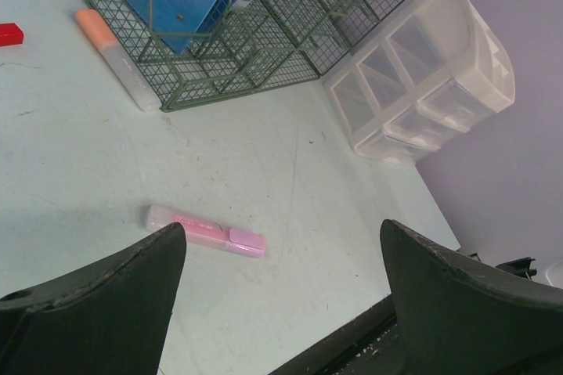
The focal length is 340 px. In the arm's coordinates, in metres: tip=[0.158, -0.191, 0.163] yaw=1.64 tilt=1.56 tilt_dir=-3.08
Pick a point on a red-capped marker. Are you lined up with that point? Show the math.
Red-capped marker: at (1, 34)
Going straight down, the gripper lands at: (143, 320)
Offset right in the picture ~ -0.173 m
Offset up in the picture ~ 0.187 m
Picture right, in the arm's axes = (cos(yaw), sin(yaw)) = (cos(1.64), sin(1.64)) = (-0.069, 0.998)
Picture up, in the arm's axes = (-sin(yaw), cos(yaw)) = (-0.998, -0.069)
Move = offset right * picture right + offset up * picture up = -0.173 * (-0.069, 0.998) + 0.187 * (-0.998, -0.069) = (-0.175, -0.186) m
Goal = tip + move = (0.158, -0.191) + (-0.175, -0.186) = (-0.017, -0.377) m
Length of the move = sqrt((-0.175)**2 + (-0.186)**2) = 0.255 m
Lined up (within 0.02 m)? 0.255 >= 0.02, so no
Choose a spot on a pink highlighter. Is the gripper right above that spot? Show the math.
Pink highlighter: at (229, 239)
Going straight down, the gripper lands at: (143, 320)
Offset right in the picture ~ 0.054 m
Offset up in the picture ~ 0.080 m
Picture right, in the arm's axes = (cos(yaw), sin(yaw)) = (cos(1.64), sin(1.64)) = (-0.069, 0.998)
Picture up, in the arm's axes = (-sin(yaw), cos(yaw)) = (-0.998, -0.069)
Move = offset right * picture right + offset up * picture up = 0.054 * (-0.069, 0.998) + 0.080 * (-0.998, -0.069) = (-0.084, 0.048) m
Goal = tip + move = (0.158, -0.191) + (-0.084, 0.048) = (0.074, -0.143) m
Length of the move = sqrt((-0.084)**2 + 0.048**2) = 0.097 m
Lined up (within 0.02 m)? 0.097 >= 0.02, so no
